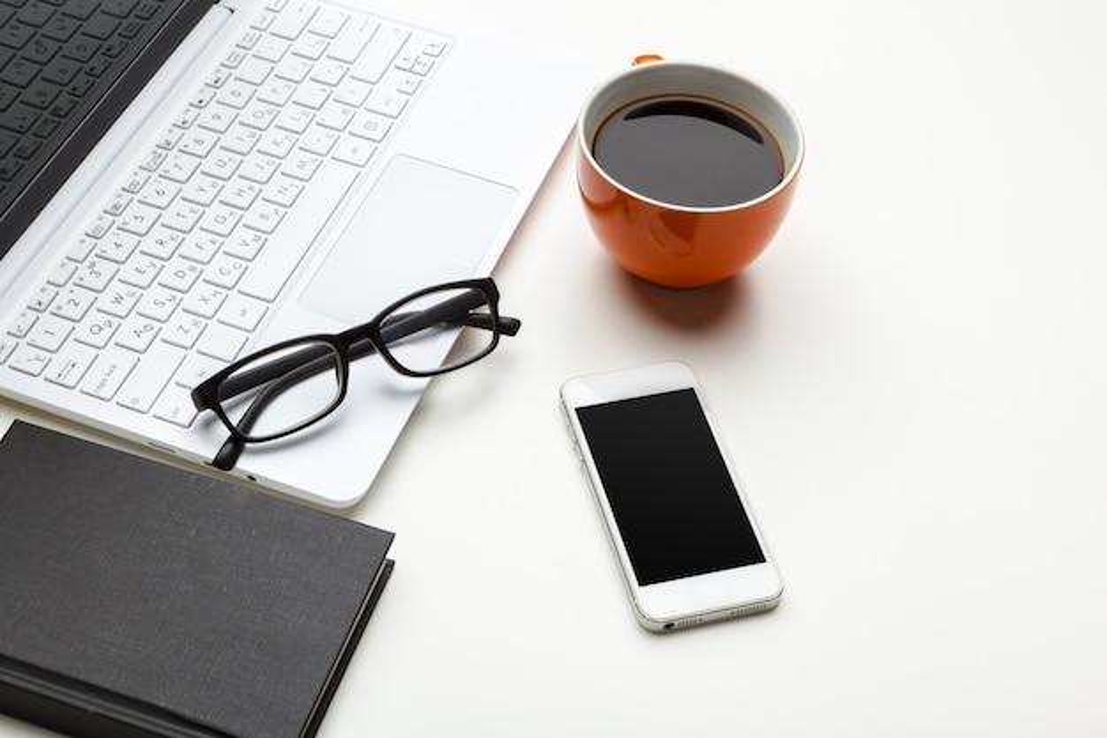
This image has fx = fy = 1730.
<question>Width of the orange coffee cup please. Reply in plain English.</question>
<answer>Around 3.8 inches across.</answer>
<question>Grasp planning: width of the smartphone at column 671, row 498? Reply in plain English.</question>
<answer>The smartphone at column 671, row 498: about 2.2 inches.</answer>
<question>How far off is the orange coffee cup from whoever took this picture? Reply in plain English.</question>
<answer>Roughly 28.2 inches.</answer>
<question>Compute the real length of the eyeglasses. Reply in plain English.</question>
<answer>Approximately 5.3 inches.</answer>
